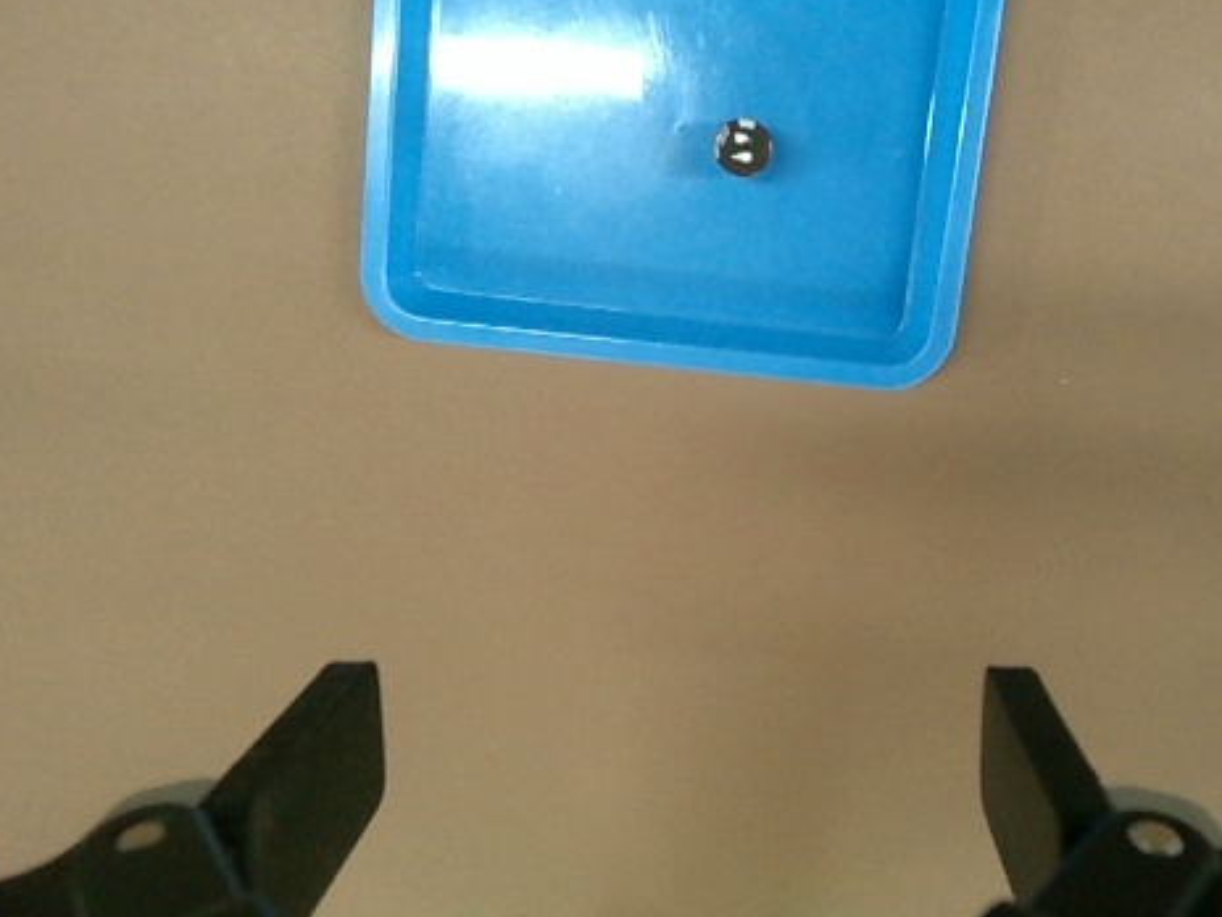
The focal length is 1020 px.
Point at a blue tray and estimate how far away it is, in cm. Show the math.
Location: (588, 22)
Opposite edges: (373, 84), (980, 149)
Span in pixels = sqrt((980 - 373)^2 + (149 - 84)^2) = 610 px
True span ≈ 33.3 cm
Depth = focal length * true span / span in pixels = 1020 * 33.3 / 610 = 55.7 cm
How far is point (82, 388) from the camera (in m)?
0.598
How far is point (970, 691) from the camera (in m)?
0.646
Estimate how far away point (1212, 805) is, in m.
0.665
